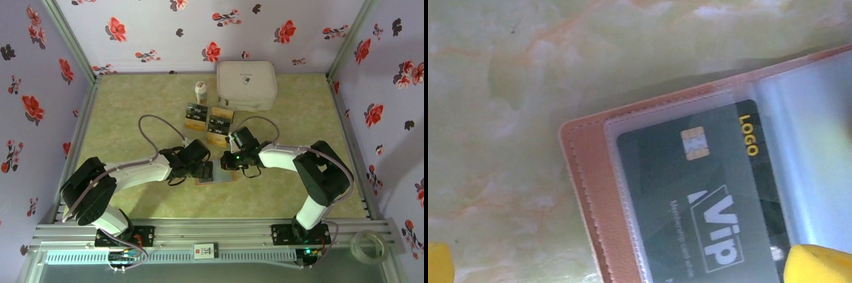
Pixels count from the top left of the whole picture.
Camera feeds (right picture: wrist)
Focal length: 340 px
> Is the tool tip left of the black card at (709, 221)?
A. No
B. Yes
B
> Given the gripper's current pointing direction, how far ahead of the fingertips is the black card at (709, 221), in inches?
0.9 in
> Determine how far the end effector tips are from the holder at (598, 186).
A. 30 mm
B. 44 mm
A
